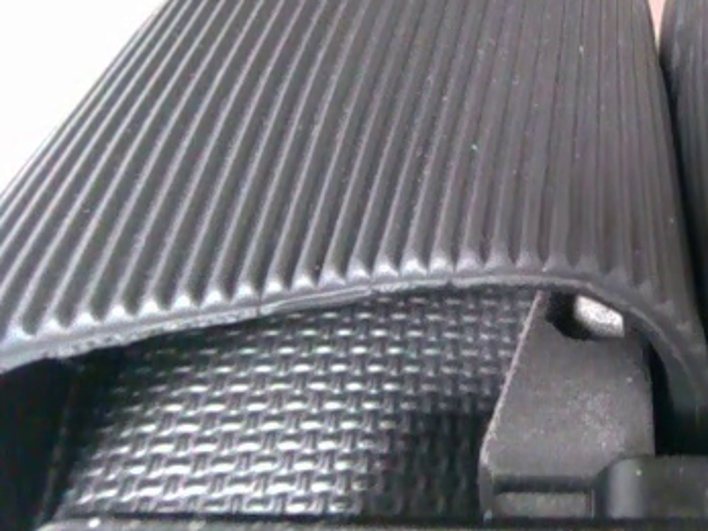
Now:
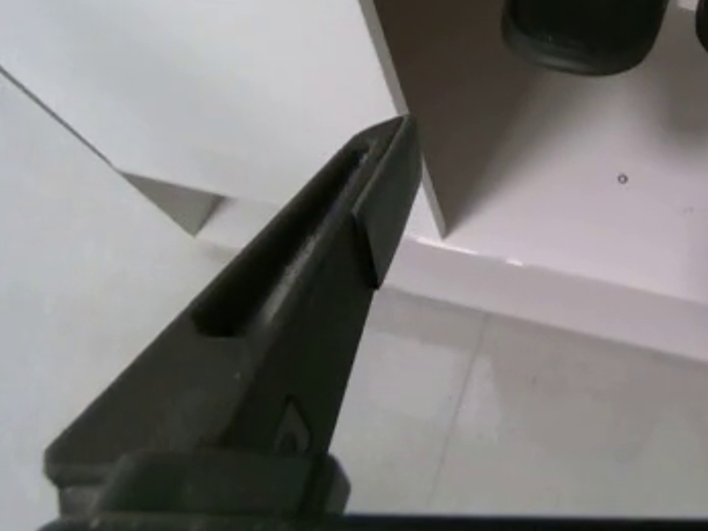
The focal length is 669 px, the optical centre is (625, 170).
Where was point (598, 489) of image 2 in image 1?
out of view
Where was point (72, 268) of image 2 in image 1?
out of view
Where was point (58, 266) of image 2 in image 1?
out of view
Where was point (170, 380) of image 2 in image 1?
on the gripper
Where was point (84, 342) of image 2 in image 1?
out of view
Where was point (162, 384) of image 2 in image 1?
on the gripper
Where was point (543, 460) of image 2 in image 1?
out of view
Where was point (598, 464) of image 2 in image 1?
out of view
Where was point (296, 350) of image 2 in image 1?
on the gripper
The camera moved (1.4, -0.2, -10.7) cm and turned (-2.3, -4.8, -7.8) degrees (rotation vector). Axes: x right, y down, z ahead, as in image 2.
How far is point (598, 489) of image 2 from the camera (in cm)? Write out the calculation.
Same point in image 1: out of view, so can't triangulate
Depth by eye ≈ 46.9 cm
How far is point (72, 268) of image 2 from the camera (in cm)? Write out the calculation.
Same point in image 1: out of view, so can't triangulate
Depth by eye ≈ 52.3 cm
